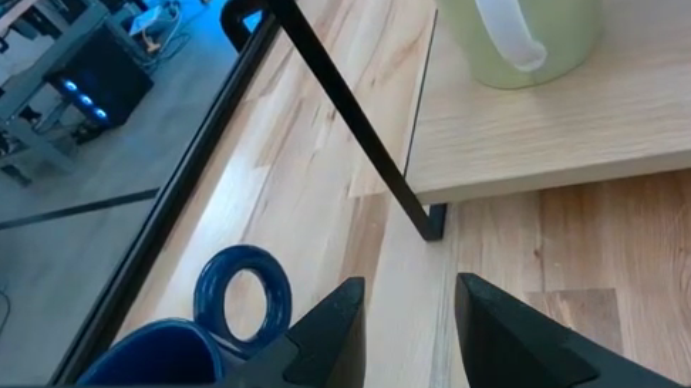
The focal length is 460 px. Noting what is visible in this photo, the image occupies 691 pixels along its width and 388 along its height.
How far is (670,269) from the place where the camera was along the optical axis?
0.20m

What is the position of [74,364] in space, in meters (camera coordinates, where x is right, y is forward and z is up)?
(-0.208, 0.355, -0.131)

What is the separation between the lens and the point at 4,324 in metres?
2.30

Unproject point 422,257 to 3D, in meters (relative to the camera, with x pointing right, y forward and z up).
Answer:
(0.047, 0.276, -0.039)

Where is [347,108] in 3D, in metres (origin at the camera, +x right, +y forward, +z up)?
(0.001, 0.210, 0.038)

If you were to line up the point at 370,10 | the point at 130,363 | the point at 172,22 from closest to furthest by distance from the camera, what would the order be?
the point at 130,363, the point at 370,10, the point at 172,22

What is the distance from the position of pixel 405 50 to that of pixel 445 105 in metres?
0.18

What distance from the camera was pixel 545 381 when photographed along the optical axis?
60mm

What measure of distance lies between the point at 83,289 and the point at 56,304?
0.565 ft

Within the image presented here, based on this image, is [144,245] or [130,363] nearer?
[130,363]

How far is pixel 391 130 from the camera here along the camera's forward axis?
1.223ft

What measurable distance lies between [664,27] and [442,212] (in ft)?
0.51

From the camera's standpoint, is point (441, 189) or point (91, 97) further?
point (91, 97)

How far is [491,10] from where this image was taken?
0.18 metres

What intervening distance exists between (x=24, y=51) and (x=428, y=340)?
3985 millimetres

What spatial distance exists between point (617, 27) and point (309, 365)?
277 mm

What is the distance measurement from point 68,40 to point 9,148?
2.791ft

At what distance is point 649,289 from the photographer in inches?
7.96

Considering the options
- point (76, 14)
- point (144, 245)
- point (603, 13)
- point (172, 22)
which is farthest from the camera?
point (172, 22)

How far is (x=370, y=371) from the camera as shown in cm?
24.4

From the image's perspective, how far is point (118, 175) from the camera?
9.206ft

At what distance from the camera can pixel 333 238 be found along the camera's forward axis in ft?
1.06
